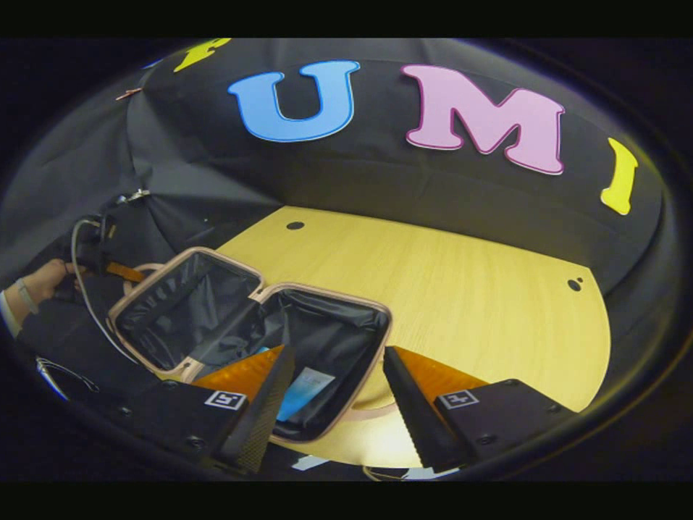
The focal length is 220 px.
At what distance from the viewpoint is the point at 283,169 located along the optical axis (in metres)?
0.570

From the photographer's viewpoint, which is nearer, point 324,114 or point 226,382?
point 226,382

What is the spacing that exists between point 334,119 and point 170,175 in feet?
1.681

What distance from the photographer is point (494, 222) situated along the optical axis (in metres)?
0.477

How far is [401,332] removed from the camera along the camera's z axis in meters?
0.369

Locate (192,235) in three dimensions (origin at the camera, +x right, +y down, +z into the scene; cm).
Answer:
(-52.1, -11.1, 60.6)

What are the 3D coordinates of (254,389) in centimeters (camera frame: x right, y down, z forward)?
(-4.2, 6.8, 7.8)

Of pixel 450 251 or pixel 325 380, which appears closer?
pixel 325 380

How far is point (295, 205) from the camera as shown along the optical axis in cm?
71.6

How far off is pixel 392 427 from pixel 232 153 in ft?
2.636

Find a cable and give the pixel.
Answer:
[102, 328]

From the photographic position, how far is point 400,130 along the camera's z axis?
381 millimetres

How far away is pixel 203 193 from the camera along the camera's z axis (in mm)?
541

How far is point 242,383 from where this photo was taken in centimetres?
8.1

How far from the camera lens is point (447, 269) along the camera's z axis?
50.0cm

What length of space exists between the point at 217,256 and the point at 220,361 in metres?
0.260

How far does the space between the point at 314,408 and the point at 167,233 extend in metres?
0.727

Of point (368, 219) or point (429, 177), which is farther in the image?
point (368, 219)

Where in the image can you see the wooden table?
(447,289)

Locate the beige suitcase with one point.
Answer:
(329,298)
